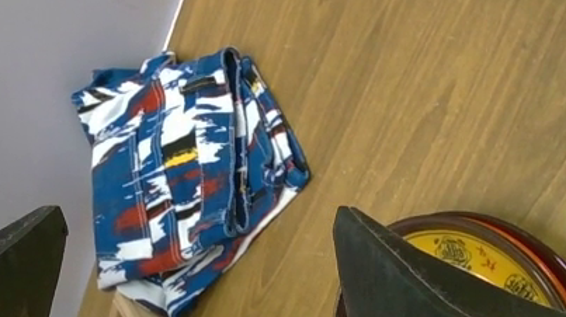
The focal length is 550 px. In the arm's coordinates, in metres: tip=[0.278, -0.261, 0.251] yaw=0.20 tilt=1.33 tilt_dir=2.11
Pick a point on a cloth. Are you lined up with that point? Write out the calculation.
Cloth: at (197, 153)
Where the gripper would land if it went straight down: (559, 256)
Offset right in the picture ≈ -0.298 m
Offset up in the picture ≈ 0.121 m
Picture right, in the arm's axes = (cos(yaw), sin(yaw)) = (cos(0.20), sin(0.20)) = (0.980, 0.199)
Picture up, in the arm's axes = (-sin(yaw), cos(yaw)) = (-0.199, 0.980)
Move = offset right · picture right + offset up · picture up = -0.298 · (0.980, 0.199) + 0.121 · (-0.199, 0.980) = (-0.316, 0.059) m
Goal = tip + move = (0.278, -0.261) + (-0.316, 0.059) = (-0.038, -0.202) m
Distance to move = √((-0.316)² + 0.059²) = 0.321 m
Lined up (within 0.02 m)? 0.321 ≥ 0.02, so no
